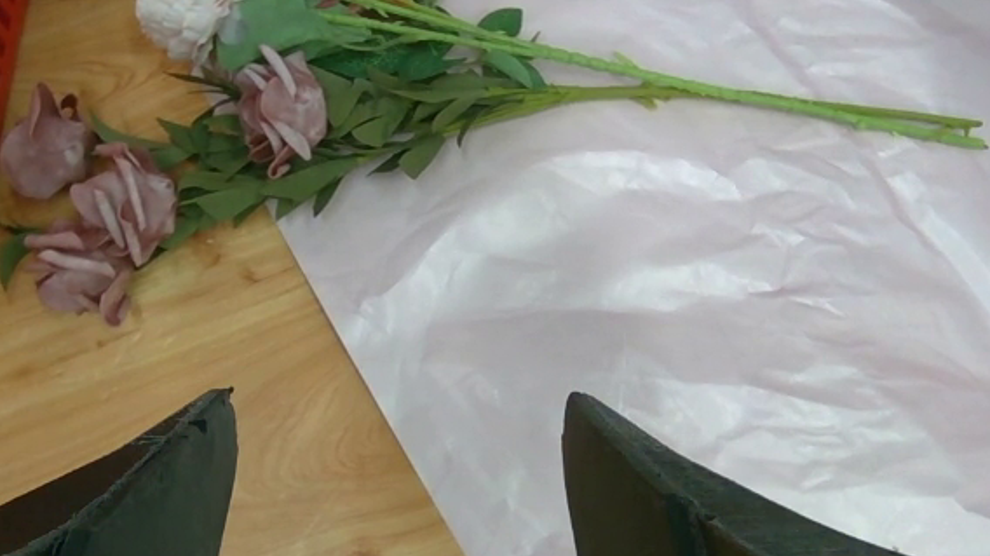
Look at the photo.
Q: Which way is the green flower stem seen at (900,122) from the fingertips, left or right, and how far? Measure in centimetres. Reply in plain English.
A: The sideways correction needed to align the end effector with the green flower stem seen at (900,122) is 24.2 centimetres right.
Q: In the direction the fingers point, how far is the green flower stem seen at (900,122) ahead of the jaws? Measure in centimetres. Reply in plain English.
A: The forward offset of the green flower stem seen at (900,122) from the gripper's fingertips along the gripper's axis is 22.3 centimetres.
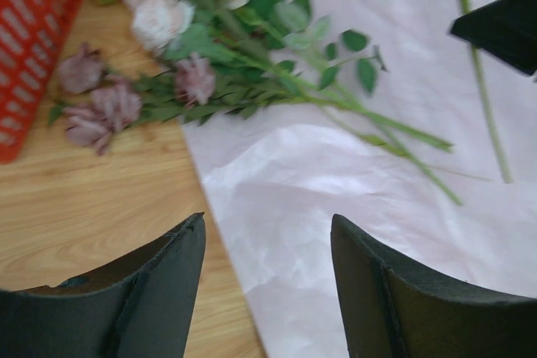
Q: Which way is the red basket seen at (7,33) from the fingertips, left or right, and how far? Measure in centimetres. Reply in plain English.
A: The sideways correction needed to align the end effector with the red basket seen at (7,33) is 20.1 centimetres left.
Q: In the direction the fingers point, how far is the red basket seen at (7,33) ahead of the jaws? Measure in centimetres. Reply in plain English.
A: The forward offset of the red basket seen at (7,33) from the gripper's fingertips along the gripper's axis is 16.1 centimetres.
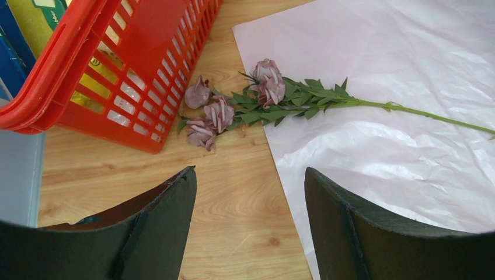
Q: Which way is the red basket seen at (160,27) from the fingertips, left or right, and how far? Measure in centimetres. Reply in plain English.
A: The sideways correction needed to align the end effector with the red basket seen at (160,27) is 10.0 centimetres left.
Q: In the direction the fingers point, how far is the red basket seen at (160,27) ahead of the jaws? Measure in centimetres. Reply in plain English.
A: The forward offset of the red basket seen at (160,27) from the gripper's fingertips along the gripper's axis is 19.2 centimetres.
